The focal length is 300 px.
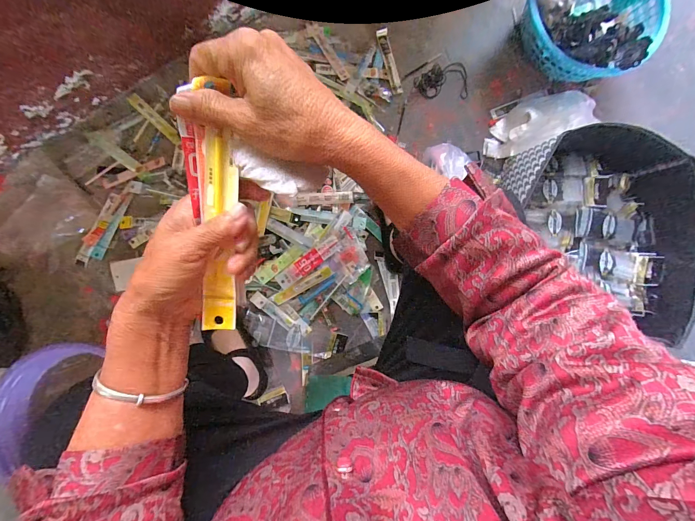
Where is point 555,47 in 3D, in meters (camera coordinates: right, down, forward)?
(0.476, -0.490, 0.700)

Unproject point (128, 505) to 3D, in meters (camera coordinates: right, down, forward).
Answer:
(-0.151, 0.169, 0.210)

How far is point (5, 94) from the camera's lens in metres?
0.608

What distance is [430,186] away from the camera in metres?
0.208

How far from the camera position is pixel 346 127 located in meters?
0.193

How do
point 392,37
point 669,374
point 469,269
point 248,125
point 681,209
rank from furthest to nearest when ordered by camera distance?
point 392,37 > point 681,209 > point 469,269 > point 248,125 > point 669,374

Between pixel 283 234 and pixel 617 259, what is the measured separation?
29.40 inches

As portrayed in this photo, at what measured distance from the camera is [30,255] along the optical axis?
2.197ft

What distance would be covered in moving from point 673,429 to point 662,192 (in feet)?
2.567

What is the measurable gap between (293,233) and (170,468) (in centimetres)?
48.4

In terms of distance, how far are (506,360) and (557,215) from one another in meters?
0.604

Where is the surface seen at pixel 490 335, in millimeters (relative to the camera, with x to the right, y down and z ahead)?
(105, 55, 224)

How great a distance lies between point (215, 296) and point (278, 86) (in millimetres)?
162

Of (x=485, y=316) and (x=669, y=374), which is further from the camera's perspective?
(x=485, y=316)

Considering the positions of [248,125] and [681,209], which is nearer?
[248,125]

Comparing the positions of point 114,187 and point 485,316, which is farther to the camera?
point 114,187

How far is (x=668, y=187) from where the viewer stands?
0.646 metres

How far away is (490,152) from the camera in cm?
75.9

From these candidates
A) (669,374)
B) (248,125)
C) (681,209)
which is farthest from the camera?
(681,209)

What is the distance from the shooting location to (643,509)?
0.109 m

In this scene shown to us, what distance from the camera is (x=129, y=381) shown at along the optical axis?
22.0cm

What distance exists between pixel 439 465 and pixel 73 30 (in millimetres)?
864

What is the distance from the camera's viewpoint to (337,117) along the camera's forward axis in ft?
0.630
